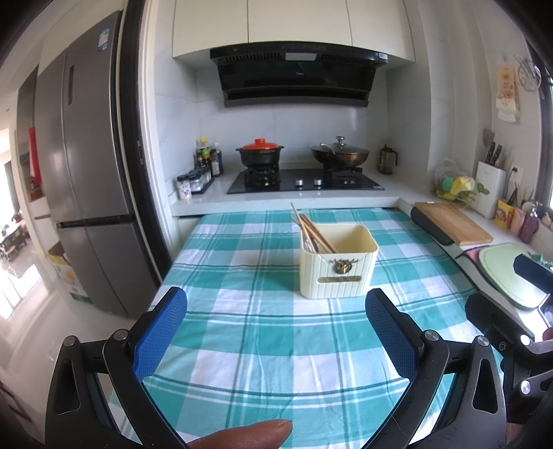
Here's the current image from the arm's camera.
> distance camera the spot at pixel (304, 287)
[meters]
0.452
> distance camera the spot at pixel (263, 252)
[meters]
0.628
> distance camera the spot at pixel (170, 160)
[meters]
0.856
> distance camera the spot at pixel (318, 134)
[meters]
1.262
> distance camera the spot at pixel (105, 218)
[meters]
0.819
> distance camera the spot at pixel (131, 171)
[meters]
0.707
